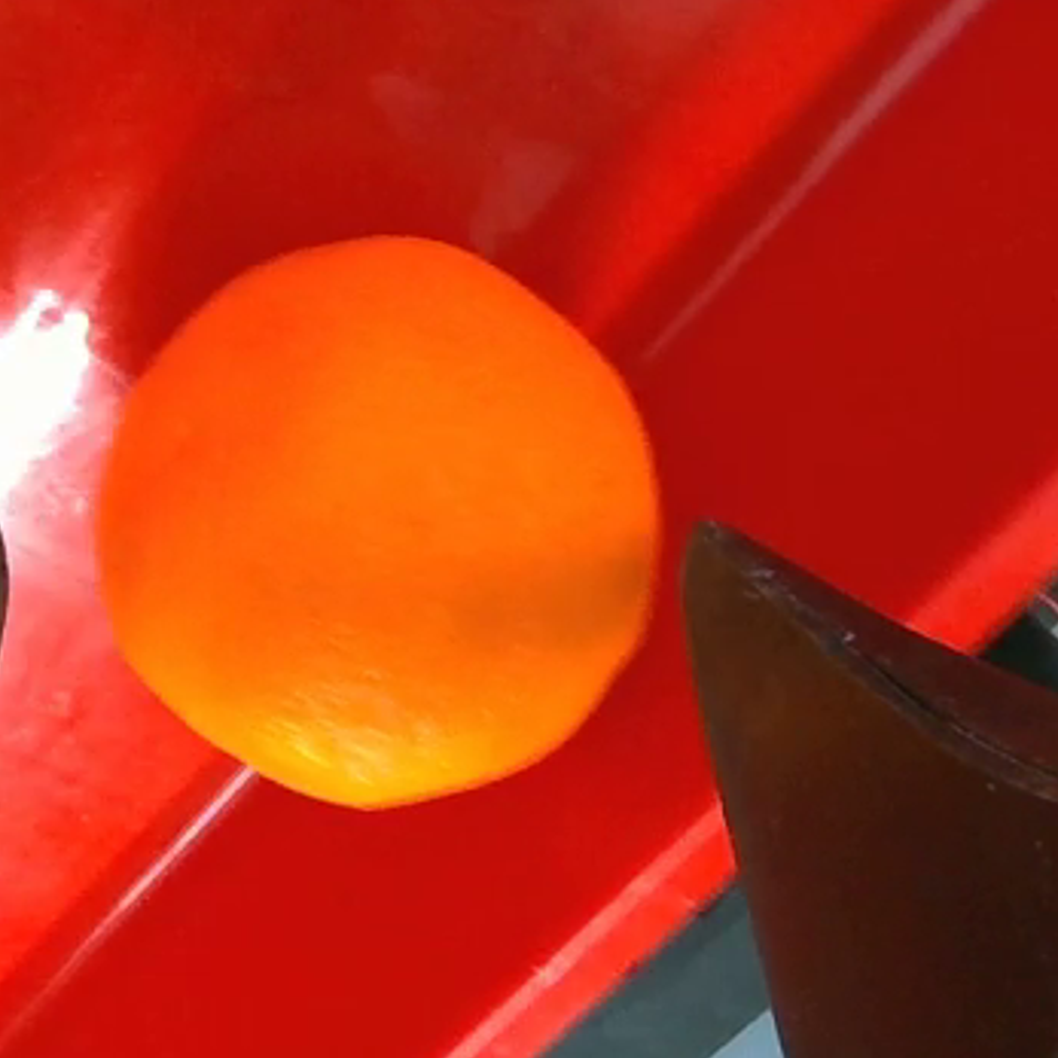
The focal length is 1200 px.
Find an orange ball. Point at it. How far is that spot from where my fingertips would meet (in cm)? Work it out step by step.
Where the fingertips would meet: pixel (337, 554), depth ~ 14.9 cm
Orange ball: pixel (379, 510), depth ~ 13.8 cm
Forward = object depth - fingertip depth = 13.8 - 14.9 = -1.1 cm
Right of the fingertips ~ 0.5 cm
Down from the fingertips ~ -0.6 cm
Straight-line distance = sqrt(forward**2 + right**2 + down**2) = sqrt((-1.1)**2 + 0.5**2 + (-0.6)**2) = 1.3 cm
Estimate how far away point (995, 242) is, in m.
0.167
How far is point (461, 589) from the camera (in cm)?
13.8
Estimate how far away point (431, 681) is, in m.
0.140
